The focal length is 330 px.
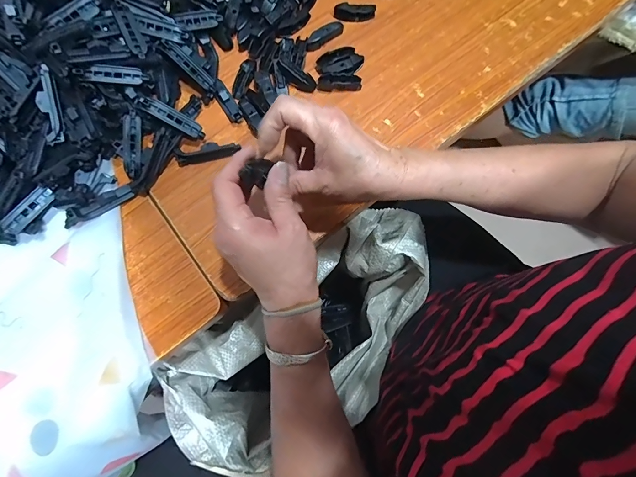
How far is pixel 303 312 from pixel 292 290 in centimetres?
2.1

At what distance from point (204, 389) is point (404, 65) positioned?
496 mm

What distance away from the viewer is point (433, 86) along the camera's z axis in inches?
16.16

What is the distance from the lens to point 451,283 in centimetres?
44.8

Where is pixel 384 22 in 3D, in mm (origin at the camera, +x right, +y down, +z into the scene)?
(88, -283, 434)

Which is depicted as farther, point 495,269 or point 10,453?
point 495,269

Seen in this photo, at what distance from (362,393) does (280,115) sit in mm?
351

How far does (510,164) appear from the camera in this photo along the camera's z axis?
0.985 feet

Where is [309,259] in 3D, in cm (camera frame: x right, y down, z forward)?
(-0.7, 1.7, 27.0)

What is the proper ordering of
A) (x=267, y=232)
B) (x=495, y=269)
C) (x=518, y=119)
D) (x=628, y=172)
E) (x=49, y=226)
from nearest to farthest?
(x=267, y=232) → (x=628, y=172) → (x=49, y=226) → (x=495, y=269) → (x=518, y=119)

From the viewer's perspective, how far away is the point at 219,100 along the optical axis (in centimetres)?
40.5

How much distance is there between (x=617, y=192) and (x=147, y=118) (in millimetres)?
470

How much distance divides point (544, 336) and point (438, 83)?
317mm

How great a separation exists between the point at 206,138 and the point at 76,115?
12.8 centimetres

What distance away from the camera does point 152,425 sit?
1.402 feet

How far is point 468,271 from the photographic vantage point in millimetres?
452

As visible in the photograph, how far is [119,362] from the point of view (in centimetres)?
33.6

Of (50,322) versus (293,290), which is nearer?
(293,290)

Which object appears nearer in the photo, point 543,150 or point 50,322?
point 543,150

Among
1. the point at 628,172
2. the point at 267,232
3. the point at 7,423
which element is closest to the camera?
the point at 267,232

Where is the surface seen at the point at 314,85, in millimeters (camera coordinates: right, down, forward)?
(-4, -188, 407)

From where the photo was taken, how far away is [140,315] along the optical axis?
0.358 metres

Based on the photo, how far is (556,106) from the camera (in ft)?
2.236
